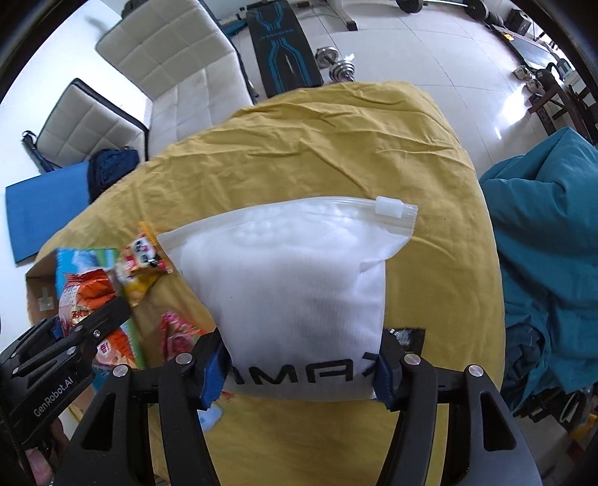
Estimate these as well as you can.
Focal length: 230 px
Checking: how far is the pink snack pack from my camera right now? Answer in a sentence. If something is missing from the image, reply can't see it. The camera is separated from the pink snack pack by 24.1 cm.
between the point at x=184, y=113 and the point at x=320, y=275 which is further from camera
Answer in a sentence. Of the point at x=184, y=113 and the point at x=320, y=275, the one farther from the camera is the point at x=184, y=113.
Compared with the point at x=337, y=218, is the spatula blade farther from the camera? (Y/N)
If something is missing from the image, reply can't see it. can't see it
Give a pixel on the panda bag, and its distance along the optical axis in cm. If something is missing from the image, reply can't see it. x=142, y=262, 23.4 cm
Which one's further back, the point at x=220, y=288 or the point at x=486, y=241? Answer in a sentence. Between the point at x=220, y=288 and the point at x=486, y=241, the more distant from the lens is the point at x=486, y=241.
